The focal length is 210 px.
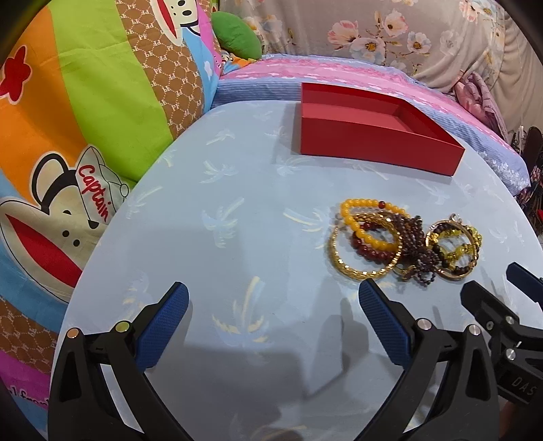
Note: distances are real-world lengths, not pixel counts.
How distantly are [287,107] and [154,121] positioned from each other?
256mm

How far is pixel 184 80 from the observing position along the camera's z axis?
0.978ft

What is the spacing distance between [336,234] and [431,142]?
0.188 metres

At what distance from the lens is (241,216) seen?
0.587ft

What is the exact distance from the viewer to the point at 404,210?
16.5 centimetres

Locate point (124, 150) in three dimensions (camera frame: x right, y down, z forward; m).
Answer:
(-0.198, -0.094, 0.218)

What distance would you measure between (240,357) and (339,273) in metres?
0.087

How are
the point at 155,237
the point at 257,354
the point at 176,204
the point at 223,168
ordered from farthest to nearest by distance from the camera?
the point at 223,168 → the point at 176,204 → the point at 155,237 → the point at 257,354

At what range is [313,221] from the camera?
173 millimetres

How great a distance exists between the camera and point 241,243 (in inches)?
6.29

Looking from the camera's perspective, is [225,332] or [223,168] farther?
[223,168]

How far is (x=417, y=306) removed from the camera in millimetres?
116

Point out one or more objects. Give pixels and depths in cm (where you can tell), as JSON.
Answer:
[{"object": "dark red bead bracelet", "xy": [371, 252]}, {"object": "round table", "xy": [237, 190], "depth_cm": 20.3}]

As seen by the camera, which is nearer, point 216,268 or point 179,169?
point 216,268

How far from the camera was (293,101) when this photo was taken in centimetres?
41.0

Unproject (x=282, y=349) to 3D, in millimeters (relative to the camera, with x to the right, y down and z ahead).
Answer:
(6, 77, 107)

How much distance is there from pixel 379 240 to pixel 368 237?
0.019 meters

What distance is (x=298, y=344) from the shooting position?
10.9 centimetres
